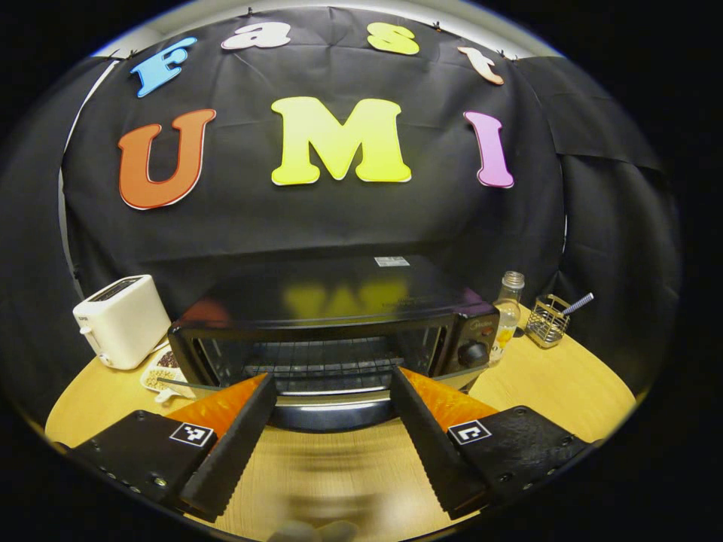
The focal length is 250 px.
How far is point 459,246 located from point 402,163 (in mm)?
277

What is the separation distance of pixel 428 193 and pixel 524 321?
0.41 metres

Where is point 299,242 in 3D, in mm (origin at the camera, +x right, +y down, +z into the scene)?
(-132, -69, 498)

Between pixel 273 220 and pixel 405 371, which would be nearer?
pixel 405 371

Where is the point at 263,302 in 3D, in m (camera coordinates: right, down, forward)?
(-0.090, 0.033, 0.207)

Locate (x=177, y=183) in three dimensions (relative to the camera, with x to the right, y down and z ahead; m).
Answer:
(-0.410, -0.234, 0.394)

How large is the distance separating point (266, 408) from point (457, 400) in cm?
10.5

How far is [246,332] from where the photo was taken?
0.526 feet

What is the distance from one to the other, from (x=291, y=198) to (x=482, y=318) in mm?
444

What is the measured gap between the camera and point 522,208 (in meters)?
0.61

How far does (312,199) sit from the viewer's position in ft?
1.60

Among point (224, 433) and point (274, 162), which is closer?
point (224, 433)

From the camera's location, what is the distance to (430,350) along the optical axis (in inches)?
8.96

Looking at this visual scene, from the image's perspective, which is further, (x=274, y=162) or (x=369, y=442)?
(x=274, y=162)

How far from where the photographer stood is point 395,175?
1.691 feet

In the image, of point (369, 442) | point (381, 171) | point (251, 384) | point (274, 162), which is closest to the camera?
point (251, 384)

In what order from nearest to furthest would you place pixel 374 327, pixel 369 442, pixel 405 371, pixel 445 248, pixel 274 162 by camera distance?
pixel 405 371, pixel 374 327, pixel 369 442, pixel 274 162, pixel 445 248

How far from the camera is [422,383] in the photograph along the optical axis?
0.12 m

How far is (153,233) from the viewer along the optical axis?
39.8 centimetres

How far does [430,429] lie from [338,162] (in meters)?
0.54

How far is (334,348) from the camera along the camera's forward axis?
1.090 feet

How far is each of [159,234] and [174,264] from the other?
93 millimetres

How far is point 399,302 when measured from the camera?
8.17 inches
